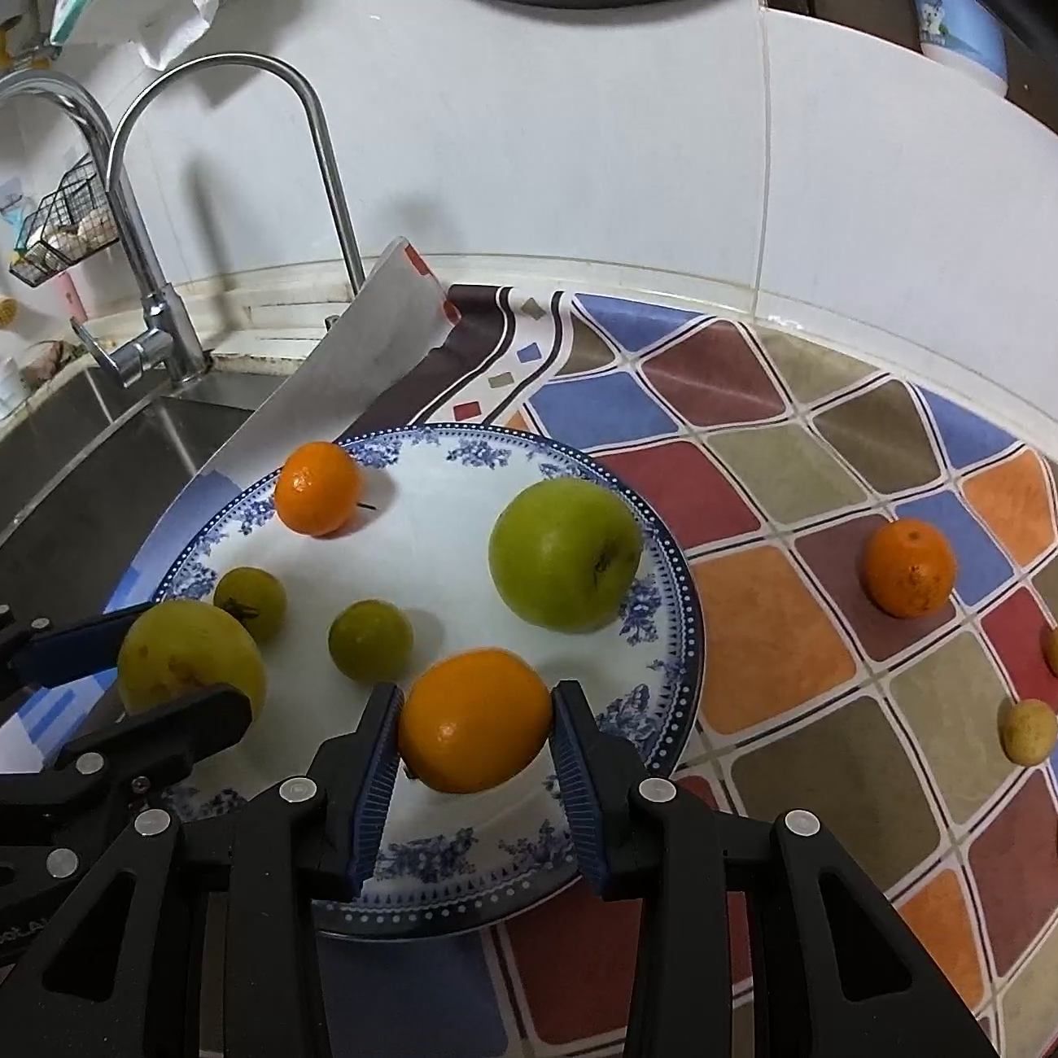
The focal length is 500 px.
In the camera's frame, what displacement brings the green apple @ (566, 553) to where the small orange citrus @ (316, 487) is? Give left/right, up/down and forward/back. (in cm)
9.1 cm to the left, 2.7 cm up, 5.3 cm forward
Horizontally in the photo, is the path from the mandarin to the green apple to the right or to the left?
left
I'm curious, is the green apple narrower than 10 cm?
yes
